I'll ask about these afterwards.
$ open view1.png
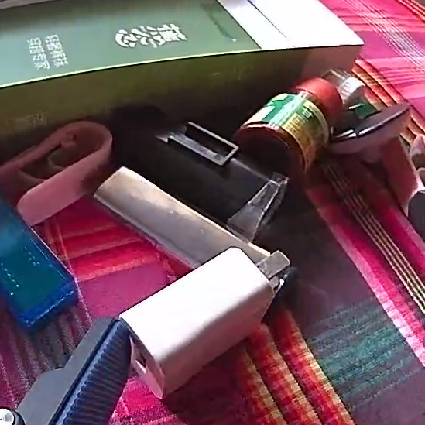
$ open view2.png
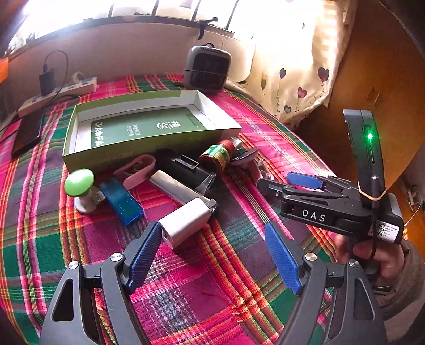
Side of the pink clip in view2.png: left.
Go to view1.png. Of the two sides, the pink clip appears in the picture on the left.
